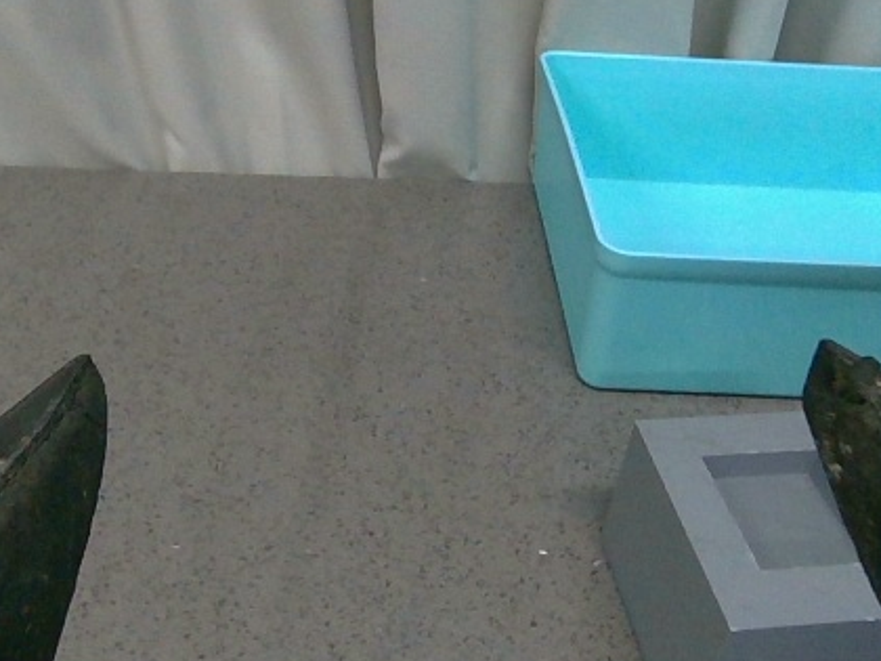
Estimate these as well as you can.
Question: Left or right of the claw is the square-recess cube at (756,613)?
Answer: right

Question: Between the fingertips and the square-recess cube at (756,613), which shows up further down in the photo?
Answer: the square-recess cube at (756,613)

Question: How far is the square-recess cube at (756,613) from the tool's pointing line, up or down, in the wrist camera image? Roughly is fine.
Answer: down 18 cm

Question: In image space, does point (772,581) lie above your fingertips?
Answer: no

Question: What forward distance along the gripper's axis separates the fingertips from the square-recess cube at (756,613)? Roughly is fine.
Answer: ~9 cm

